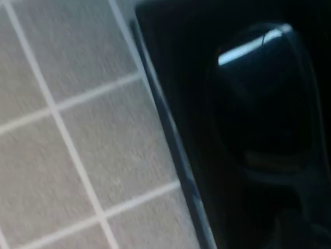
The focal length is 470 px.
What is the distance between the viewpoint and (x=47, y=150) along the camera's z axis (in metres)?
0.195

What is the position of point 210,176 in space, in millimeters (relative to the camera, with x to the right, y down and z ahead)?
(15, 18, 161)

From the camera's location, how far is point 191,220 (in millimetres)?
194

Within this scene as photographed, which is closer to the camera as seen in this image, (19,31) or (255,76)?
(255,76)

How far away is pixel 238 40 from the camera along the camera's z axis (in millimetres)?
166

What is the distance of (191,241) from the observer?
19.3cm

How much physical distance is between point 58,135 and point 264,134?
85 millimetres

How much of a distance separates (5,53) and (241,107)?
0.328 ft

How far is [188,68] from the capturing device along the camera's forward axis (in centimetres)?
16.4

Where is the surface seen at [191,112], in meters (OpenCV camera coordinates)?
(0.009, -0.004, 0.163)

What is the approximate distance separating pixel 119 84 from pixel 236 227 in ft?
0.257

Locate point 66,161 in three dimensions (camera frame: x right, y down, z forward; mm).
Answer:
(-40, 15, 195)

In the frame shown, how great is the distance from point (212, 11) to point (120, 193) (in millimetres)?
81

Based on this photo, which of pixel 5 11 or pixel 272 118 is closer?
pixel 272 118

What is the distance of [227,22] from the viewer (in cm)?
16.7

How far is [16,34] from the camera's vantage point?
20.0cm

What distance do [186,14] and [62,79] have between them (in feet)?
0.202

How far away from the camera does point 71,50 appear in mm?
200

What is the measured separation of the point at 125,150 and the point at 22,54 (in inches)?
2.22

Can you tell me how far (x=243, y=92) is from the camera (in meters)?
0.164

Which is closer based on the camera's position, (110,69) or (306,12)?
(306,12)
